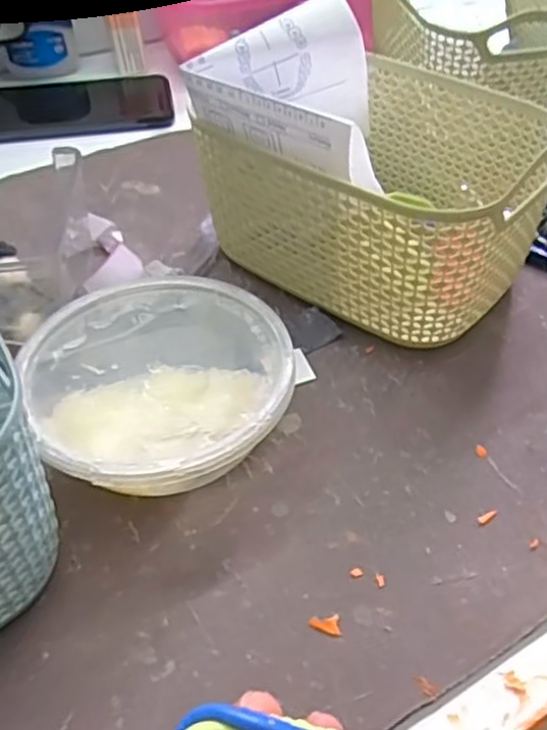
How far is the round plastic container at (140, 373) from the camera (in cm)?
28.8
